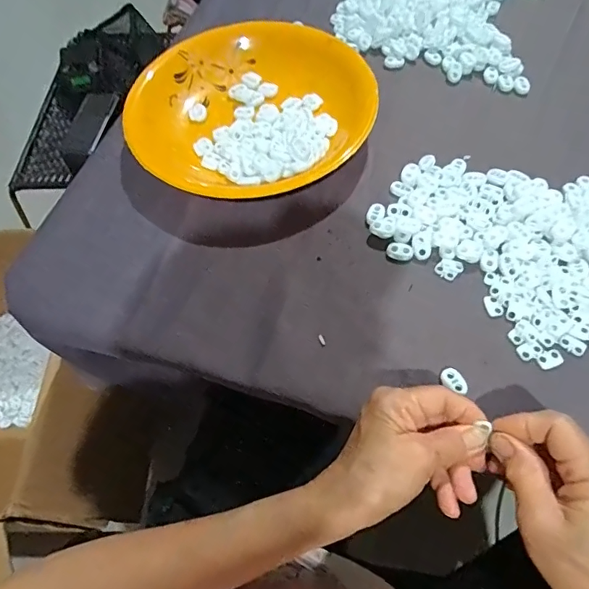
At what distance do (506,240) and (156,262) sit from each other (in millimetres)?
304

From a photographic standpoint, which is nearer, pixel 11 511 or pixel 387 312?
pixel 387 312

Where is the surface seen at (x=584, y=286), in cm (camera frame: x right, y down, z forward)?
(23.1, -0.6, 38.7)

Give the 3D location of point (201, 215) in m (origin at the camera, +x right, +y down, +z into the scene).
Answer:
(-0.087, -0.074, 0.454)

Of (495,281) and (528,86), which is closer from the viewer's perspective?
(495,281)

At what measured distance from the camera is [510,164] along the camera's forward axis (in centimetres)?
45.8

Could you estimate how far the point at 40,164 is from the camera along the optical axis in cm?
76.2

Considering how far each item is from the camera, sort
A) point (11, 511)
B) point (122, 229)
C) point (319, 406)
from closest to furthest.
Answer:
point (319, 406) < point (122, 229) < point (11, 511)

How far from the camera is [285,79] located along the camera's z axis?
53.0 cm

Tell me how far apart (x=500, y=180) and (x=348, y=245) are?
0.505 feet

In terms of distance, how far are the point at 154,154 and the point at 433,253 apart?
0.899 feet

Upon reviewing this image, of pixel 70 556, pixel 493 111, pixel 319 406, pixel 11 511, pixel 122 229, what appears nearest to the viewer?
pixel 70 556

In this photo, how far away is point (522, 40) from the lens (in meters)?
0.547

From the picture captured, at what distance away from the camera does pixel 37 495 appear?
59.4 centimetres

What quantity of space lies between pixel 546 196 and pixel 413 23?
0.910ft

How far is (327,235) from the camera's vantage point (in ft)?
1.431

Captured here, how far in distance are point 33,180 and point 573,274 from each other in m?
0.734

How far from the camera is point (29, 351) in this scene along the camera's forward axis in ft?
3.070

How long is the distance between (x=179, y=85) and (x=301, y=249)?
0.813 feet

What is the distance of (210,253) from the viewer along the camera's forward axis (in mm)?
430

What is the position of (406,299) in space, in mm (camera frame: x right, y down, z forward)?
(93, 4, 400)

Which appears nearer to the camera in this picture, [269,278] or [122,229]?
[269,278]

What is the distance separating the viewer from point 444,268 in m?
0.408
